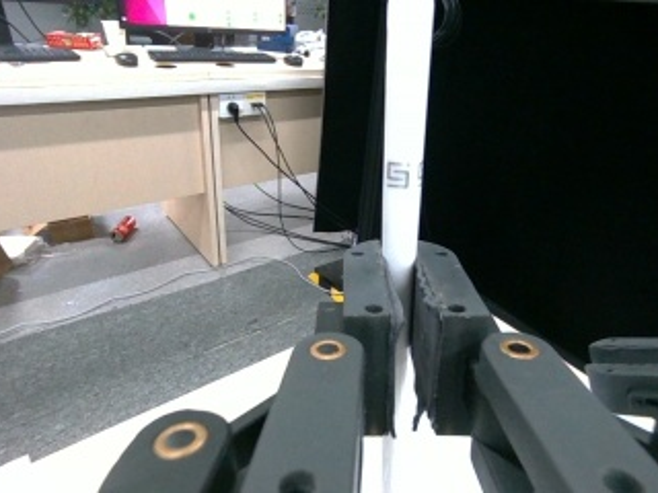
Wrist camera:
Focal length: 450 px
Along the camera's viewing axis, the white stick at <408, 124> is 0.08 m out.
The scene depth at the spot at <66, 42> is 1.60 m.
Between the spot at <457, 339> and the spot at <110, 206>, the one more in the foreground is the spot at <457, 339>.
